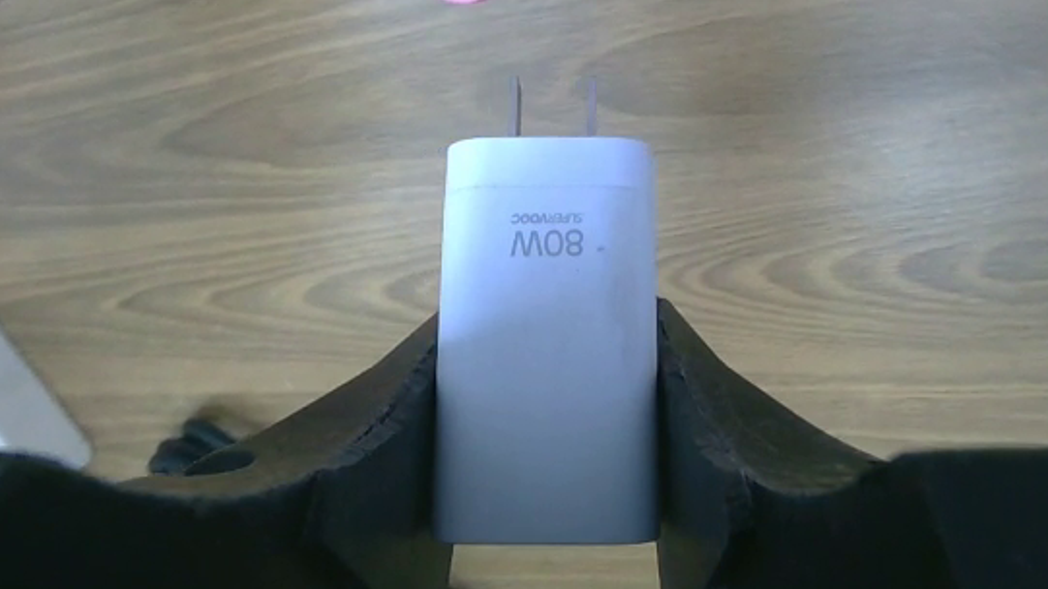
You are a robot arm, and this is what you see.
Input: Report the longest visible dimension of the adapter seen at (549, 281). Answer in cm. Answer in a sentence.
Output: A ruler laid along the adapter seen at (549, 281) would read about 5.4 centimetres.
Input: To pick up the adapter seen at (549, 281), how wide is it across (cm)? Answer in a sentence.
Output: The adapter seen at (549, 281) measures 3.0 centimetres across.
Input: How much distance separates the camera from the adapter seen at (549, 281) (cm)? Answer in a sentence.
Output: The range from the camera to the adapter seen at (549, 281) is 10.4 centimetres.
